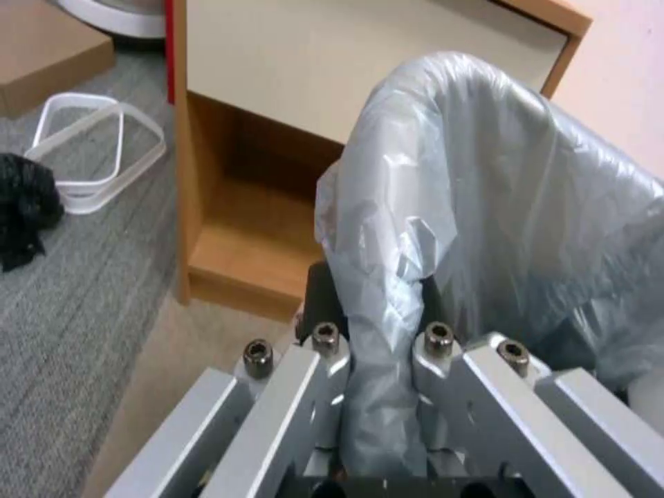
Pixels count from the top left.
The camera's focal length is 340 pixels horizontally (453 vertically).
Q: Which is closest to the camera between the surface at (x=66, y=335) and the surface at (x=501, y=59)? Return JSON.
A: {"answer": "surface at (x=501, y=59)"}
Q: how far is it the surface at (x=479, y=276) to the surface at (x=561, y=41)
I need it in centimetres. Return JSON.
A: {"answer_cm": 25.5}
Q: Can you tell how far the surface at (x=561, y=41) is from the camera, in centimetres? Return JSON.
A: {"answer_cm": 31.3}
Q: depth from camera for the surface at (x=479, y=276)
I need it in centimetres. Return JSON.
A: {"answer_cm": 17.1}
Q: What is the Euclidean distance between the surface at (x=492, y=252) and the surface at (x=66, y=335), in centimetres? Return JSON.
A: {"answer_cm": 53.3}
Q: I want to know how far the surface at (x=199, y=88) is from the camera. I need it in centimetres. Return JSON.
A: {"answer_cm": 36.1}
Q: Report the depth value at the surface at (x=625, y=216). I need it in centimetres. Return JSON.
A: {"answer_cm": 14.0}
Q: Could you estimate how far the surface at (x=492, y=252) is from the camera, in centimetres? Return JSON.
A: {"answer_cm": 16.1}
